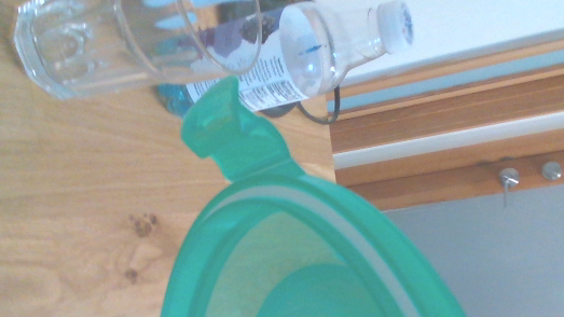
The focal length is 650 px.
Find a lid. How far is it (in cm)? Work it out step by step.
Location: (395, 23)
Opposite edges: (390, 3), (401, 50)
Size in the image = √((401 - 390)² + (50 - 3)²) = 48 px
True size ≈ 3.2 cm
Distance from the camera = focal length · true size / size in the image = 650 · 3.2 / 48 = 43.3 cm
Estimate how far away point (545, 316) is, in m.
2.206
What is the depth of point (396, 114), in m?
2.106
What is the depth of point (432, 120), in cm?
204.5
